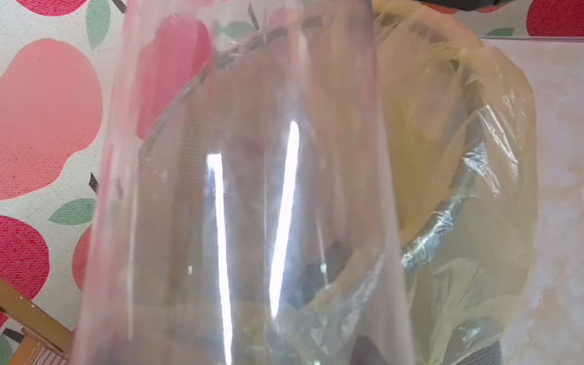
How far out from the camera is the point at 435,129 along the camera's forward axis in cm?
23.3

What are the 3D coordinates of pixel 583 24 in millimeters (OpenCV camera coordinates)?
(393, -206, 625)

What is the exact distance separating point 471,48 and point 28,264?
19.64 inches

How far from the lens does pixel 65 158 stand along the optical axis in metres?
0.491

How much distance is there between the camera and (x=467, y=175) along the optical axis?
0.638 ft

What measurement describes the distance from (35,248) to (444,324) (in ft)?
1.514

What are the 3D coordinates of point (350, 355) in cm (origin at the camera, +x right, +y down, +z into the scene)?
(0.9, 2.6, 7.8)

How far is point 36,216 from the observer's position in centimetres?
48.0

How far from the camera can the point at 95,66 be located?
49.4cm

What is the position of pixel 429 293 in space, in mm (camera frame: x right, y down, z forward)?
(53, 39, 190)

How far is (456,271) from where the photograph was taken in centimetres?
19.3

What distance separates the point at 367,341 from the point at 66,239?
524 mm

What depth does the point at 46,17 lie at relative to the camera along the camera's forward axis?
17.32 inches

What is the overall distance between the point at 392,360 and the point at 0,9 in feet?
1.641

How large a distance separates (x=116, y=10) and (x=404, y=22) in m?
0.386

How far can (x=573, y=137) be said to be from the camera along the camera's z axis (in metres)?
0.502

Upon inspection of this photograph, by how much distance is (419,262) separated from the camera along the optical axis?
0.600ft
